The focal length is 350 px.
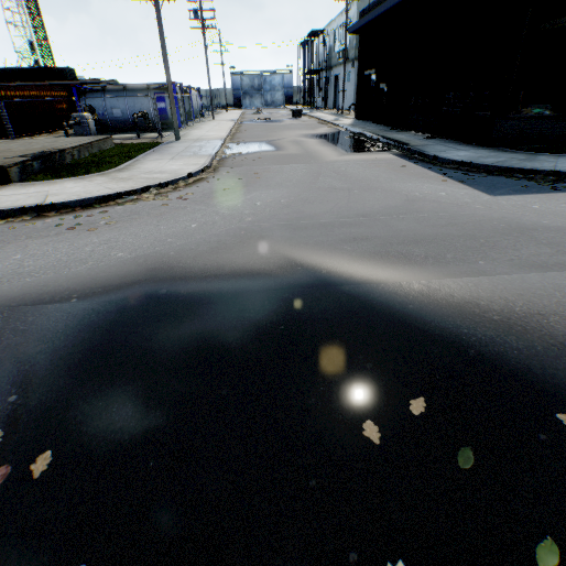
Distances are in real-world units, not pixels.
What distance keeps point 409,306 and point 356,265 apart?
3.82ft

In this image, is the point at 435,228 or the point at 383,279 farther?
the point at 435,228

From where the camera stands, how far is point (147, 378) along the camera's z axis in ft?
10.2

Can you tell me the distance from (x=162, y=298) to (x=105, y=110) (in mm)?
26131

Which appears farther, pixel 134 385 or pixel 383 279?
pixel 383 279

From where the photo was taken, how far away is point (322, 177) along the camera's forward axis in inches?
401

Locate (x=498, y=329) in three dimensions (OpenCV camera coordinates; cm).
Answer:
(217, 47, 355)

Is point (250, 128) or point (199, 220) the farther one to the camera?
point (250, 128)

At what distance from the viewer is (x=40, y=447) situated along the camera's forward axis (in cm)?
251

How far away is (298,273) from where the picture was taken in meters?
4.80

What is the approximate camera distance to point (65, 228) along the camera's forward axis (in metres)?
6.84

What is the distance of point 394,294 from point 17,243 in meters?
6.37

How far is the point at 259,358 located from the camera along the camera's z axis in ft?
10.8

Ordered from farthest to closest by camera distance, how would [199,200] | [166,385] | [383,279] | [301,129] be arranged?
[301,129]
[199,200]
[383,279]
[166,385]

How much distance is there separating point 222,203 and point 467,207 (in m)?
5.24

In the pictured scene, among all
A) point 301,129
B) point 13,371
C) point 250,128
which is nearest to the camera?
point 13,371

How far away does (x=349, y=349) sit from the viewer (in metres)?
3.35

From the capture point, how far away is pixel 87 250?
5.79 metres

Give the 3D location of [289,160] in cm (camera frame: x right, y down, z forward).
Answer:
(23, -458, 1310)

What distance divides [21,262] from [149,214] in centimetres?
265

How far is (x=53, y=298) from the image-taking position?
4401mm

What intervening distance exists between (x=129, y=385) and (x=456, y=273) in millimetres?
4077

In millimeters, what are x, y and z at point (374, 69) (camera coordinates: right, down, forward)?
(6187, -14338, 23566)
